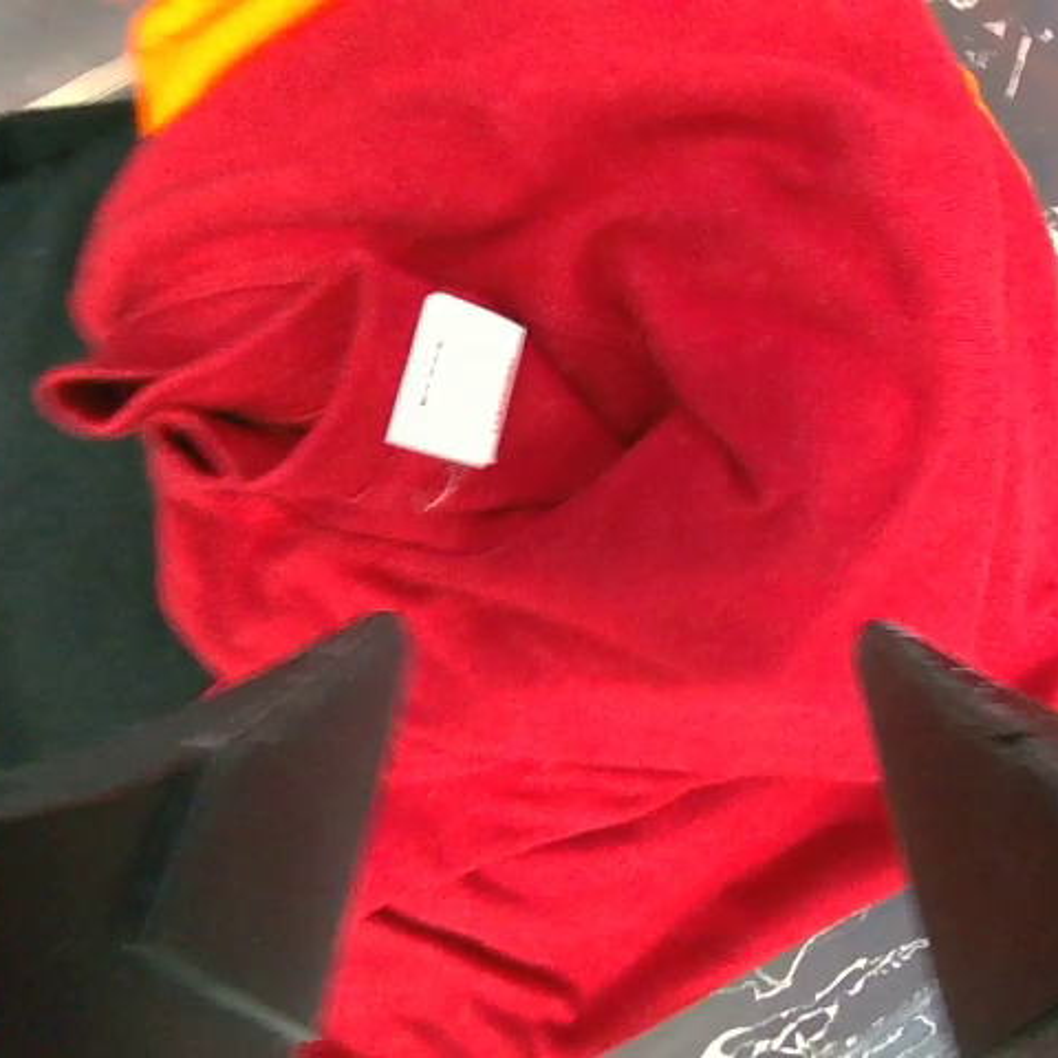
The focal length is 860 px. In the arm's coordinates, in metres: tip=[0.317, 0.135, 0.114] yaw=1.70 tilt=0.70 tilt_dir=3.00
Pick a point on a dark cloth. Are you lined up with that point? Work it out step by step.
Dark cloth: pixel (20, 441)
Where the gripper would land if lowered vertically: (604, 608)
Error right in the picture ≈ -0.123 m
Error up in the picture ≈ 0.030 m
Picture right, in the arm's axes = (cos(yaw), sin(yaw)) = (cos(1.70), sin(1.70)) = (-0.129, 0.992)
Picture up, in the arm's axes = (-sin(yaw), cos(yaw)) = (-0.992, -0.129)
Move = error right * picture right + error up * picture up = -0.123 * (-0.129, 0.992) + 0.030 * (-0.992, -0.129) = (-0.014, -0.126) m
Target = tip + move = (0.317, 0.135) + (-0.014, -0.126) = (0.303, 0.009) m
Length of the move = sqrt((-0.014)^2 + (-0.126)^2) = 0.127 m
Lined up (within 0.02 m)? 0.127 >= 0.02, so no
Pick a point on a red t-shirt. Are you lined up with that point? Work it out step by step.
Red t-shirt: pixel (662, 285)
Where the gripper would land if lowered vertically: (604, 608)
Error right in the picture ≈ 0.012 m
Error up in the picture ≈ 0.063 m
Picture right, in the arm's axes = (cos(yaw), sin(yaw)) = (cos(1.70), sin(1.70)) = (-0.129, 0.992)
Picture up, in the arm's axes = (-sin(yaw), cos(yaw)) = (-0.992, -0.129)
Move = error right * picture right + error up * picture up = 0.012 * (-0.129, 0.992) + 0.063 * (-0.992, -0.129) = (-0.064, 0.004) m
Target = tip + move = (0.317, 0.135) + (-0.064, 0.004) = (0.253, 0.139) m
Length of the move = sqrt((-0.064)^2 + 0.004^2) = 0.064 m
Lined up (within 0.02 m)? 0.064 >= 0.02, so no
